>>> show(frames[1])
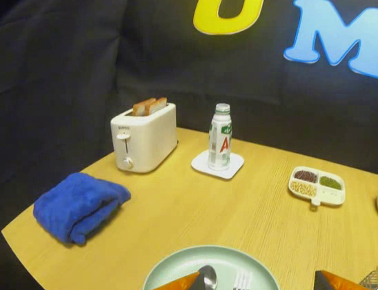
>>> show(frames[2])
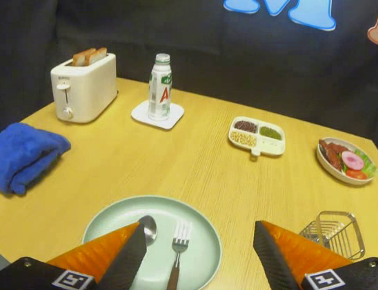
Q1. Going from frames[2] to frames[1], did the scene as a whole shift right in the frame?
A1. yes

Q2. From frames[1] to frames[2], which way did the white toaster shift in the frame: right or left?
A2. left

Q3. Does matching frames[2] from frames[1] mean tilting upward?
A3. no

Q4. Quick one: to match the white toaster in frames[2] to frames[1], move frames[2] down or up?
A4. down

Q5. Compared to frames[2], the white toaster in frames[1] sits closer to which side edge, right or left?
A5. right

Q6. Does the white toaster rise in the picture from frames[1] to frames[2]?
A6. yes

